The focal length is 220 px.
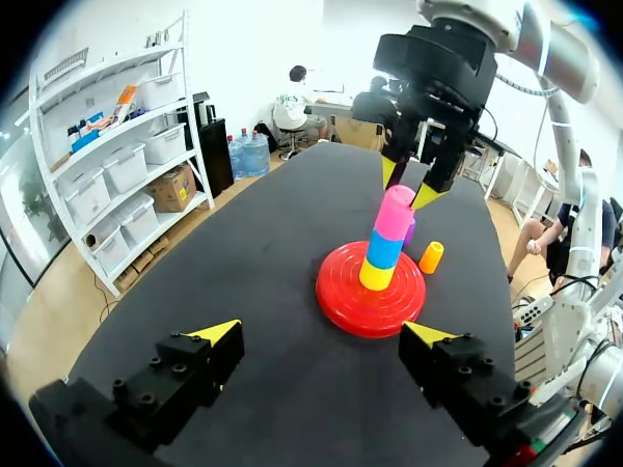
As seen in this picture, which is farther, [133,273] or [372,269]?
[133,273]

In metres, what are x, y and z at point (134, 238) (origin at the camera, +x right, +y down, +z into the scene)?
(-1.202, 0.013, 1.124)

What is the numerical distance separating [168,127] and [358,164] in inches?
60.20

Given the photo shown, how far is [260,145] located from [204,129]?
62.5cm

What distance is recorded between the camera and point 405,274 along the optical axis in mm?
315

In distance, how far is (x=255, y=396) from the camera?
199mm

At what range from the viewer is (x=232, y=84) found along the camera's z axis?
1831 mm

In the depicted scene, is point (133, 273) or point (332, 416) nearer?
point (332, 416)

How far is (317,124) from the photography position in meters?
2.322

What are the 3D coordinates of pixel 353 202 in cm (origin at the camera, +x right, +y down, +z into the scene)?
(10.0, -7.3, 51.1)

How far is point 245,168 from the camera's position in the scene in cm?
211.1

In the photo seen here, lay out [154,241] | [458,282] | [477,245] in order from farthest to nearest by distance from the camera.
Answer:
1. [154,241]
2. [477,245]
3. [458,282]

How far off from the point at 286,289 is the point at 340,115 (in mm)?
1821

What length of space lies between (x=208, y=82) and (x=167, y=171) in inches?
39.34

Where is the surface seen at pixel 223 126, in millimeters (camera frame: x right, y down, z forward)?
(-775, -949, 1649)

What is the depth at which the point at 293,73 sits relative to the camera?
1931mm

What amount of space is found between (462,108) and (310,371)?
1.025ft

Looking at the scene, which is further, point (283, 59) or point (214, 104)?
point (283, 59)

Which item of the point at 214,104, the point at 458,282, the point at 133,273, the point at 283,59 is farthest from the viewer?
the point at 283,59

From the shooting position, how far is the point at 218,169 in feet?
5.833

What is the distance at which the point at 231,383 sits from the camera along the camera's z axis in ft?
0.688

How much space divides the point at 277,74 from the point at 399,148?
9.852ft

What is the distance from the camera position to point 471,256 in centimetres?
37.5
